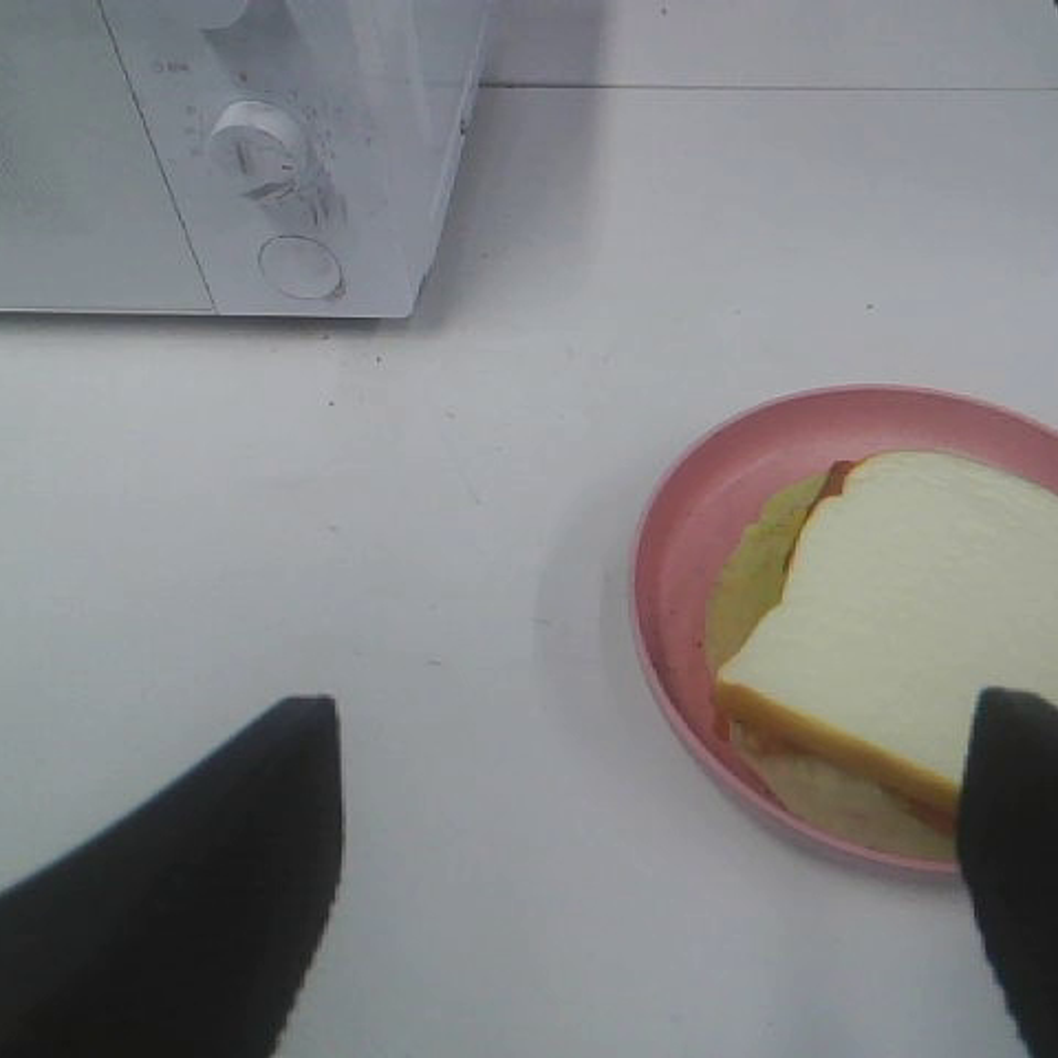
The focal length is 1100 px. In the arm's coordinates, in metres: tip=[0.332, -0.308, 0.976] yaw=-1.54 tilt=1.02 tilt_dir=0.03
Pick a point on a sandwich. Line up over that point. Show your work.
Sandwich: pixel (920, 620)
Where the gripper would land: below the picture
Gap right in the picture ~ 0.094 m
Gap up in the picture ~ 0.139 m
Picture right, in the arm's axes = (cos(yaw), sin(yaw)) = (cos(-1.54), sin(-1.54)) = (0.031, -1.000)
Picture up, in the arm's axes = (-sin(yaw), cos(yaw)) = (1.000, 0.031)
Move = gap right * picture right + gap up * picture up = 0.094 * (0.031, -1.000) + 0.139 * (1.000, 0.031) = (0.142, -0.090) m
Target = tip + move = (0.332, -0.308) + (0.142, -0.090) = (0.474, -0.398) m
Distance to move = sqrt(0.142**2 + (-0.090)**2) = 0.168 m
Lined up before the move (within 0.02 m)? 0.168 >= 0.02, so no
